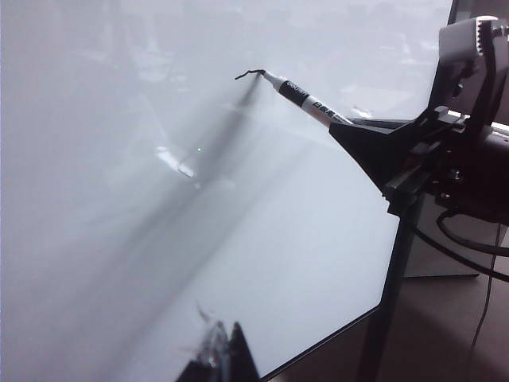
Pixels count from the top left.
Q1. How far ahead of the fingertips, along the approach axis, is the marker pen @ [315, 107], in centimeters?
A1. about 25.1cm

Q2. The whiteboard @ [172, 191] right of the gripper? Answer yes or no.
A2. no

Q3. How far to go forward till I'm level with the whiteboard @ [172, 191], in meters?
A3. about 0.227m

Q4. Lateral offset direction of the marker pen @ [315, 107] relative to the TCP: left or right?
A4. right

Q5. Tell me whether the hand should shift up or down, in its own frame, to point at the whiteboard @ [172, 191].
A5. down

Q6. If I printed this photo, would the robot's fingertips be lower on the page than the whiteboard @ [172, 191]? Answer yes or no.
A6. yes

